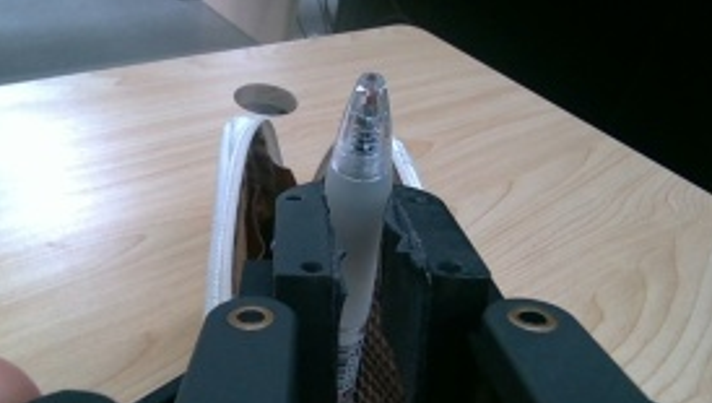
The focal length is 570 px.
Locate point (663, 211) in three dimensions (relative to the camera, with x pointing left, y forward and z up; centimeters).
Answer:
(-21.9, 42.7, -0.8)

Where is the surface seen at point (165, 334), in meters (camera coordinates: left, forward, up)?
(0.086, 0.245, -0.060)

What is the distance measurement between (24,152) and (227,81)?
16.7cm

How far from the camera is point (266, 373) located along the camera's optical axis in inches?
2.48

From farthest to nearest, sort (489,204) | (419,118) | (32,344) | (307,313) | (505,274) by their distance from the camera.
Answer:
1. (419,118)
2. (489,204)
3. (505,274)
4. (32,344)
5. (307,313)

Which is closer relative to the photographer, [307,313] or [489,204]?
[307,313]

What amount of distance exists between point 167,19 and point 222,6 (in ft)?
0.77

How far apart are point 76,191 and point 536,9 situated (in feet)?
3.18

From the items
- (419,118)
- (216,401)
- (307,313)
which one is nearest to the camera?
(216,401)

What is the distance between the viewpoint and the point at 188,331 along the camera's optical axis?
0.25m

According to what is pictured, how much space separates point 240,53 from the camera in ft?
1.59

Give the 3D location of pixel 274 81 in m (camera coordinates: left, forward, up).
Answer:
(0.067, 0.456, 0.096)

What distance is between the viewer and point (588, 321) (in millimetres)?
317

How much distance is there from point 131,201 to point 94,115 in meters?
0.10

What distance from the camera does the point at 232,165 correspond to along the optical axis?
0.18 m

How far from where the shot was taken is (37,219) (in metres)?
0.28

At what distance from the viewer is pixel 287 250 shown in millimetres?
87

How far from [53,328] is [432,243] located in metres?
0.21

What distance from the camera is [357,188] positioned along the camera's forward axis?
0.369ft

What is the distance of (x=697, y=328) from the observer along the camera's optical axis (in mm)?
333

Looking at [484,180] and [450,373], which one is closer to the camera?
[450,373]

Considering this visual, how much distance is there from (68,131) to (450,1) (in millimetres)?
1015

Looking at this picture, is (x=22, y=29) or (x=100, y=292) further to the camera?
(x=22, y=29)
